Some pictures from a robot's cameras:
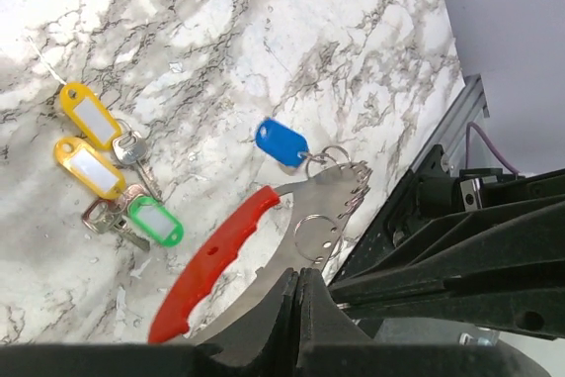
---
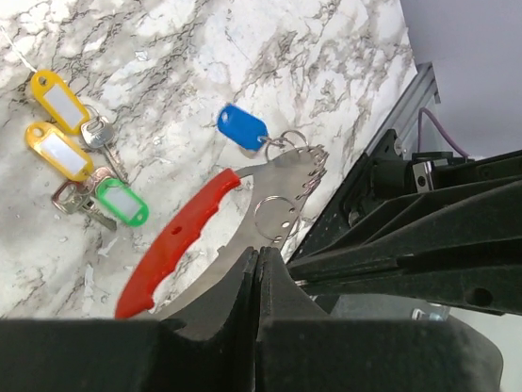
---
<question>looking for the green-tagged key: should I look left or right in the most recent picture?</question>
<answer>Left</answer>
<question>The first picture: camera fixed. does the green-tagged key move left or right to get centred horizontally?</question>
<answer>Right</answer>
